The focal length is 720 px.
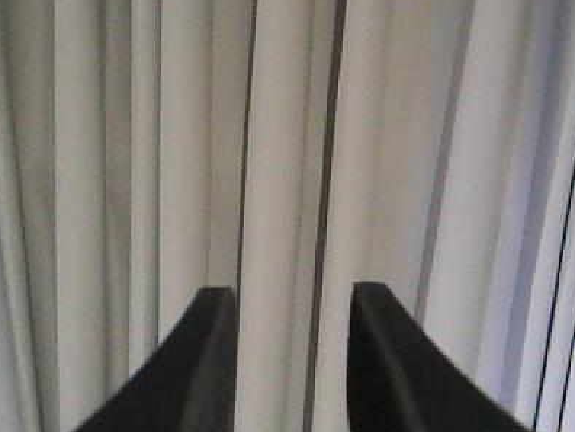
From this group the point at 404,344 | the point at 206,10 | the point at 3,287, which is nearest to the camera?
the point at 404,344

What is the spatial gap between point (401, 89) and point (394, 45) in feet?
0.19

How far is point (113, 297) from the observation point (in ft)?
3.30

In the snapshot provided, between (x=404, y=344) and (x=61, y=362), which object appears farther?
(x=61, y=362)

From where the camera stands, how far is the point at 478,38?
2.801 feet

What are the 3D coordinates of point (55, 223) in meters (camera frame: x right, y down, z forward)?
(-0.294, 0.009, 0.926)

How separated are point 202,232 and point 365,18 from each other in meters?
0.34

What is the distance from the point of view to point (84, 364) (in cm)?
100.6

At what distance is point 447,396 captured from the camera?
0.279 feet

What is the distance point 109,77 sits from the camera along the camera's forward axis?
2.953 feet

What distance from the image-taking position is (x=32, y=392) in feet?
3.32

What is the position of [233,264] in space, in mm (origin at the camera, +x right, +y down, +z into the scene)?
(-74, 65, 997)

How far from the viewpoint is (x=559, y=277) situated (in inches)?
37.66

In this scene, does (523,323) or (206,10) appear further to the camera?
(523,323)

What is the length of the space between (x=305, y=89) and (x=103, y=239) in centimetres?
33.3

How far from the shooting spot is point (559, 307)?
3.149 feet

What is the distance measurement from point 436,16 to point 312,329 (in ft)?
1.51

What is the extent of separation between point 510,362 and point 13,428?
695mm

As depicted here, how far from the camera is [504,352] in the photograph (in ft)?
3.42

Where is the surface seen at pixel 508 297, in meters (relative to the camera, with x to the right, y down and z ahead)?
(0.307, 0.112, 1.013)

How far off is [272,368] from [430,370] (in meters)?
0.95

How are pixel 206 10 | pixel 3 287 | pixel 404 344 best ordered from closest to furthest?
pixel 404 344
pixel 206 10
pixel 3 287

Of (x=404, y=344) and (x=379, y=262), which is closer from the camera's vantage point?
(x=404, y=344)
